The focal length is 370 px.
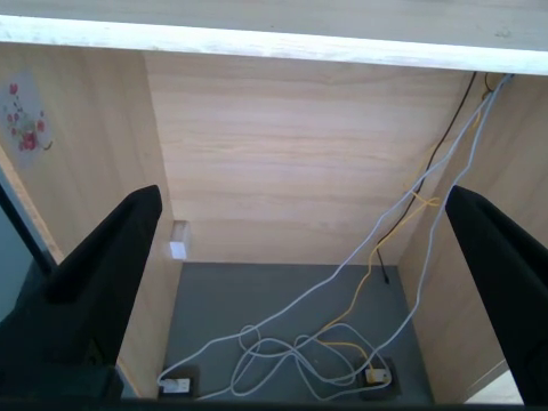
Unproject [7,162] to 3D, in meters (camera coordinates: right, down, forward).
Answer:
(-0.244, -0.039, 0.352)

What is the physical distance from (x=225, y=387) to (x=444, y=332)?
2.029ft

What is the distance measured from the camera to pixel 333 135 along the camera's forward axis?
0.943m

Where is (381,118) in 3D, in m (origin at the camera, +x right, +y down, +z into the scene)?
(0.260, -0.208, 0.914)

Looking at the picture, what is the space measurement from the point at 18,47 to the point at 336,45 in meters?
0.308

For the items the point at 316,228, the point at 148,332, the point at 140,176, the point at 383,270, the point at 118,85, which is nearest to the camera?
the point at 118,85

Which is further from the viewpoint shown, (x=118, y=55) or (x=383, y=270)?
(x=383, y=270)

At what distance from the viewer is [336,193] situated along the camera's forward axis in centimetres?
108.5

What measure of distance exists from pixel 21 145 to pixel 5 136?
0.082 feet

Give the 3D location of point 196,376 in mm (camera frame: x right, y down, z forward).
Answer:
(-215, 481, 1062)

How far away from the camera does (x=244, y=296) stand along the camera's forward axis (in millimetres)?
1218

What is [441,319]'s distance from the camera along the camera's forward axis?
1.030 m

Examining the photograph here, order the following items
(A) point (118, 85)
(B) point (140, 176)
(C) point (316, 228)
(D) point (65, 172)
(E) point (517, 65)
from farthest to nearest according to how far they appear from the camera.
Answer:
(C) point (316, 228), (B) point (140, 176), (A) point (118, 85), (D) point (65, 172), (E) point (517, 65)

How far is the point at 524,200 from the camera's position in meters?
0.743

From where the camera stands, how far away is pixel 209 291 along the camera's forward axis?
1.224 meters

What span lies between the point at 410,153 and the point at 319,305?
1.798 ft

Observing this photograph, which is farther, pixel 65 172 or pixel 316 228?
pixel 316 228

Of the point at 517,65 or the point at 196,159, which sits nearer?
the point at 517,65

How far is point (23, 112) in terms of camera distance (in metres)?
0.374

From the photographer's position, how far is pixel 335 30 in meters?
0.271

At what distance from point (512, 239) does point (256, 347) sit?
1.101m

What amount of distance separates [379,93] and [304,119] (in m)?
0.181

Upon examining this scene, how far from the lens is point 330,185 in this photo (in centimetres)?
106.2
